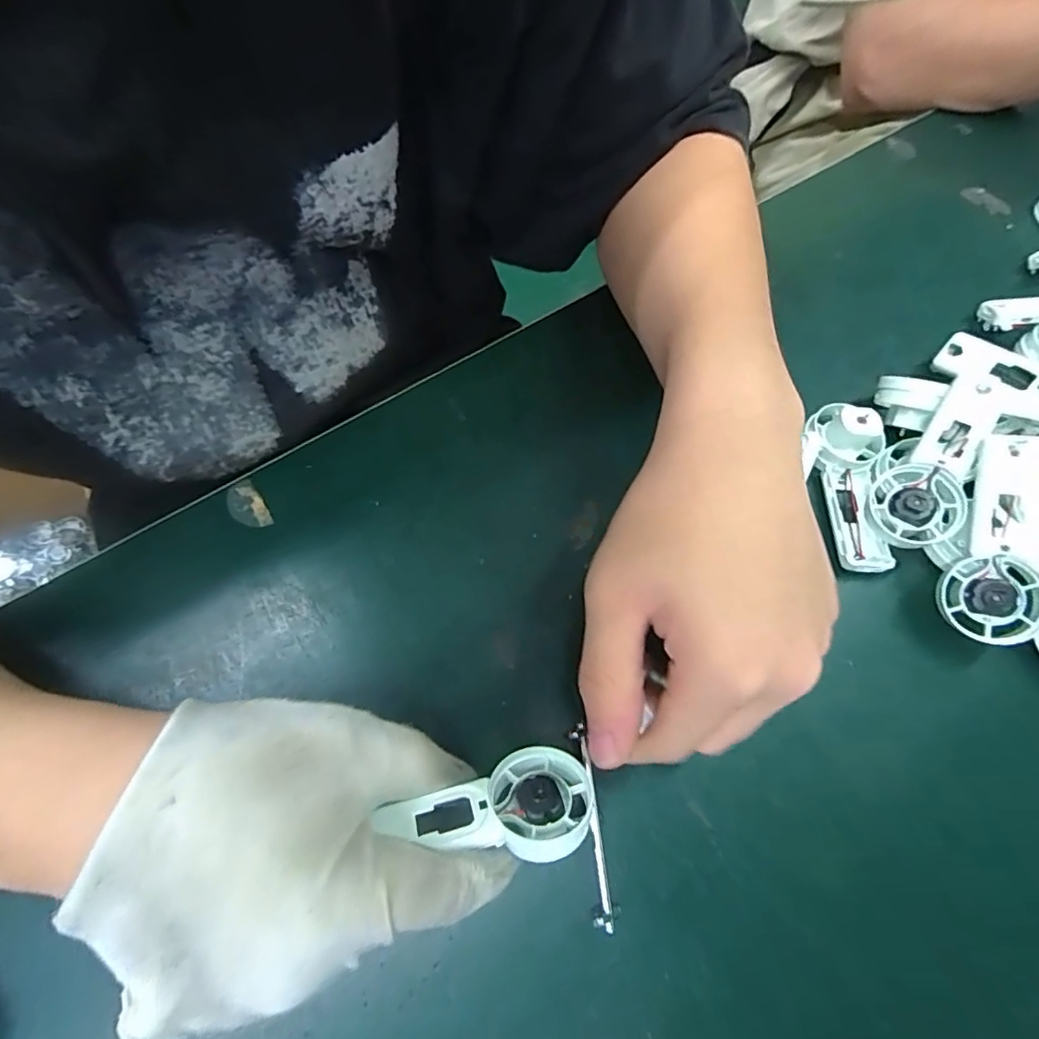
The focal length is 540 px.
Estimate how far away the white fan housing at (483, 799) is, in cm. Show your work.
Edges: (373, 812), (585, 840)
True span ≈ 8.1 cm
Span in pixels = sqrt((585 - 373)^2 + (840 - 812)^2) = 214 px
Distance = focal length * true span / span in pixels = 540 * 8.1 / 214 = 20.4 cm
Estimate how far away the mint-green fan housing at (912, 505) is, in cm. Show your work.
Edges: (868, 505), (967, 505)
True span ≈ 4.9 cm
Span in pixels = 967 - 868 = 99 px
Distance = focal length * true span / span in pixels = 540 * 4.9 / 99 = 26.7 cm
